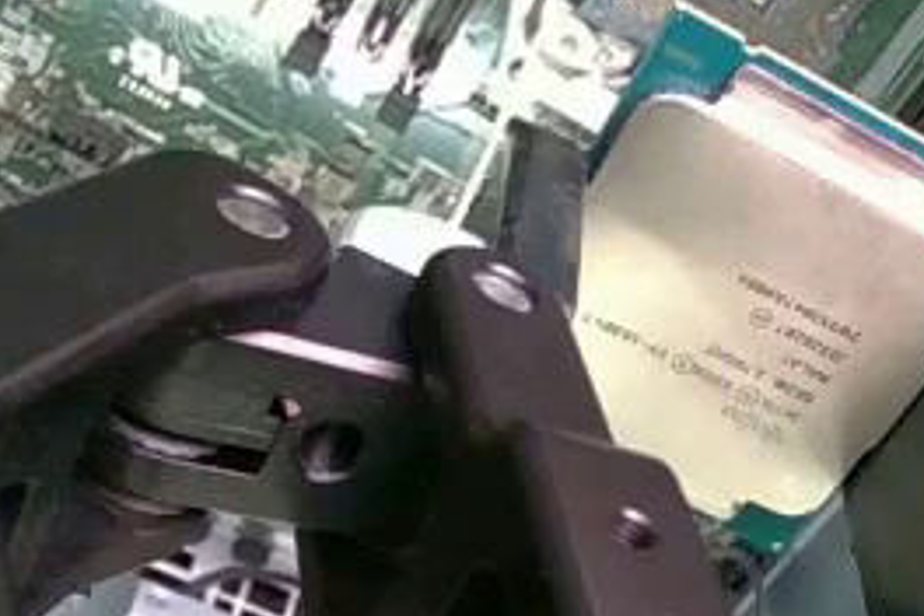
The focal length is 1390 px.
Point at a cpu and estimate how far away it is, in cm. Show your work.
Position in the image: (820, 246)
Edges: (587, 190), (920, 390)
Size in the image = √((920 − 587)² + (390 − 190)²) = 388 px
Real size ≈ 4.2 cm
Distance = focal length × real size ÷ size in the image = 1390 × 4.2 ÷ 388 = 15.0 cm
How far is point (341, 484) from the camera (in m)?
0.11
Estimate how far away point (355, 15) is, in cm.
28.2
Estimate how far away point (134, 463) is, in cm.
9.9
